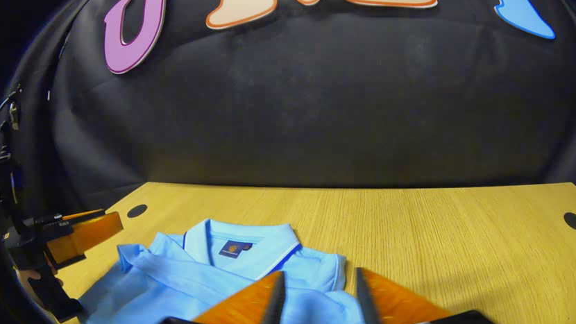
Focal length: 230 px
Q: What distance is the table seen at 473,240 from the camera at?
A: 7.7 inches
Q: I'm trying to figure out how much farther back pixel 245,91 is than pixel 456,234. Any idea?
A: 5.1 inches
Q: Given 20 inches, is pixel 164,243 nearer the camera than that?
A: Yes
